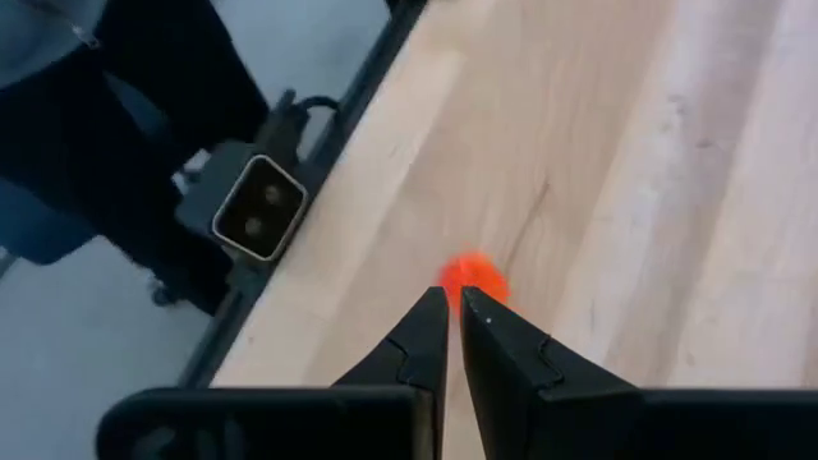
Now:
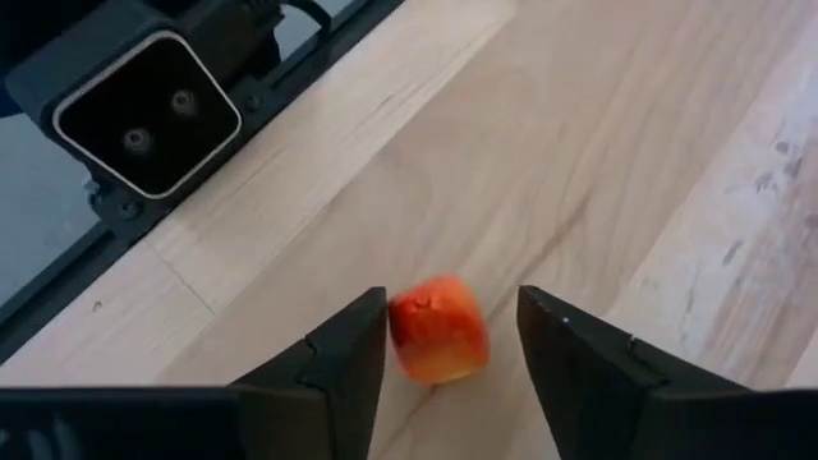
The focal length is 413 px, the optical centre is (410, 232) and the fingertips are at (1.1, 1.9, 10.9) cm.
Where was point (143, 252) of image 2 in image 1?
[268, 295]
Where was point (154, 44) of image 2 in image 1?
[252, 164]
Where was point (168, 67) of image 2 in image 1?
[260, 175]
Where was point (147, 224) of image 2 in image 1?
[263, 280]
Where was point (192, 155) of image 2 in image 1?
[282, 224]
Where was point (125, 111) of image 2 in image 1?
[243, 209]
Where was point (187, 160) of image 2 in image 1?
[280, 229]
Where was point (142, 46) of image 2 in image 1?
[246, 168]
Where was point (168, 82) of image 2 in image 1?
[261, 184]
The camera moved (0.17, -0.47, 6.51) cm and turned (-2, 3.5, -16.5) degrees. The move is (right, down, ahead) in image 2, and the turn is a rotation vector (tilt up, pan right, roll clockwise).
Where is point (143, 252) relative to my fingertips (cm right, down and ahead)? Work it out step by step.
Same point in image 1: (268, 295)
Lens distortion: small
Corrected for the turn = (268, 295) rotated by (2, -3.5, 16.5) degrees = (230, 234)
Parallax in x = 230 − 143 = 87 px
Pixels from centre = 230 − 410 = -180 px
Depth = (focal length × move right − pixels from centre × move ahead) ÷ parallax = (413 × 0.17 − (-180) × 6.51) ÷ 87 = (70.21 − (-1171.8)) ÷ 87 = 1242.01 ÷ 87 = 14.3 cm
Right of the camera ≈ -9.4 cm
Down from the camera ≈ 0.7 cm
From the fingertips = (right, down, depth) − fingertips = (-9.4, 0.7, 14.3) − (1.1, 1.9, 10.9) = (-10.5, -1.2, 3.4) cm
If I closed now, would that point be between the fingertips? no
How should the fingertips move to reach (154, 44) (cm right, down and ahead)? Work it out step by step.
Same point in image 1: (252, 164)
Lens distortion: small
Corrected for the turn = (252, 164) rotated by (2, -3.5, 16.5) degrees = (250, 100)
Parallax in x = 250 − 154 = 96 px
Pixels from centre = 250 − 410 = -160 px
Depth = (focal length × move right − pixels from centre × move ahead) ÷ parallax = (413 × 0.17 − (-160) × 6.51) ÷ 96 = (70.21 − (-1041.6)) ÷ 96 = 1111.81 ÷ 96 = 11.6 cm
Right of the camera ≈ -7.3 cm
Down from the camera ≈ -5.4 cm
From the fingertips = (right, down, depth) − fingertips = (-7.3, -5.4, 11.6) − (1.1, 1.9, 10.9) = (-8.4, -7.3, 0.7) cm
If I closed now, would that point be between the fingertips? no
